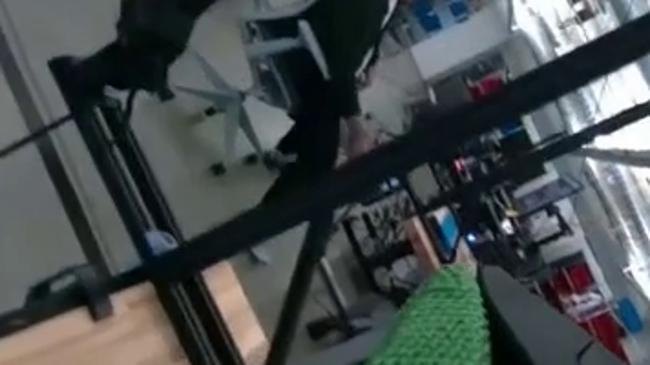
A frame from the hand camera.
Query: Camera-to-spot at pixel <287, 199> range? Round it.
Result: about 27 inches
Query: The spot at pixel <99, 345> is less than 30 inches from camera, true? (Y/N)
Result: Y
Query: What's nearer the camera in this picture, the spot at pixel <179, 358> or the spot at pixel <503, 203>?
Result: the spot at pixel <179, 358>
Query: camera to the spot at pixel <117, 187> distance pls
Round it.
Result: about 29 inches
